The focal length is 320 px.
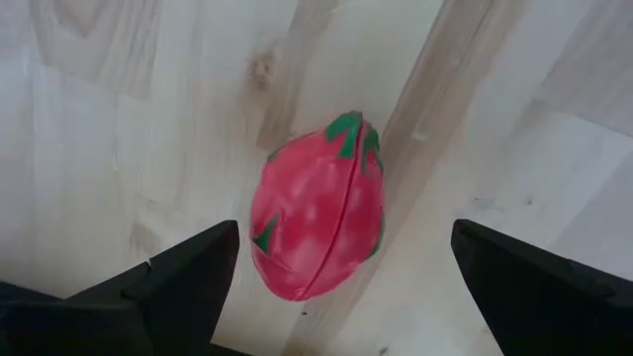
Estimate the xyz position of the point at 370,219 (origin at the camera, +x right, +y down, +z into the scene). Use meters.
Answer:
(0.016, 0.012, 0.100)

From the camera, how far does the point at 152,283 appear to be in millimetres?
65

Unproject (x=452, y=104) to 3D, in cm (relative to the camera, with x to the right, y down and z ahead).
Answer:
(5.2, -3.0, 12.4)

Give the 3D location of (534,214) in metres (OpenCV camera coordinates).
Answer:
(0.097, 0.015, 0.142)

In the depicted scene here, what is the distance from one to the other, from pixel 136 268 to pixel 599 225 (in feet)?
0.60

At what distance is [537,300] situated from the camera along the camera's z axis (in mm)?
71

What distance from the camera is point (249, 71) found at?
12.3 cm

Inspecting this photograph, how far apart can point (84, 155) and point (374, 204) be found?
0.13 metres

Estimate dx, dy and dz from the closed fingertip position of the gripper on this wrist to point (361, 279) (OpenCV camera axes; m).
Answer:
(0.012, 0.031, 0.054)

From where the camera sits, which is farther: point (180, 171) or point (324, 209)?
point (180, 171)

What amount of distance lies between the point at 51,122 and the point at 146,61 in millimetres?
54

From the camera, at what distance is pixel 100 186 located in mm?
148

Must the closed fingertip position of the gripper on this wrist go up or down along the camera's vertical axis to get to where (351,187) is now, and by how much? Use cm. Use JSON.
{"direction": "up", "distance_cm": 1.7}

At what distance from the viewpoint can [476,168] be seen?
0.14 m

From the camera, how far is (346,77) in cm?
12.2

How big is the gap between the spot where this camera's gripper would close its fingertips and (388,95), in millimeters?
57

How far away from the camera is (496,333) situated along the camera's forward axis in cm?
8.6

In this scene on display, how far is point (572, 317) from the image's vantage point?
6.3 centimetres

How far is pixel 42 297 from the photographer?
17.8 cm

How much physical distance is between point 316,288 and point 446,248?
0.255ft

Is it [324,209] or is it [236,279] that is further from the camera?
[236,279]

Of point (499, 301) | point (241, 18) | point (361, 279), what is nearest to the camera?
point (499, 301)

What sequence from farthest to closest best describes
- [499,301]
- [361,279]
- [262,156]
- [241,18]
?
[361,279], [262,156], [241,18], [499,301]

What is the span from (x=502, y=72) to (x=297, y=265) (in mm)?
102

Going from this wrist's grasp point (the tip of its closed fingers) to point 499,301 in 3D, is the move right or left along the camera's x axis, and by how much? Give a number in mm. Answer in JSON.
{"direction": "right", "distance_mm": 38}

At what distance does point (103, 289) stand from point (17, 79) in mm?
121

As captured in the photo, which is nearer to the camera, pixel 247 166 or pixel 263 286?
pixel 247 166
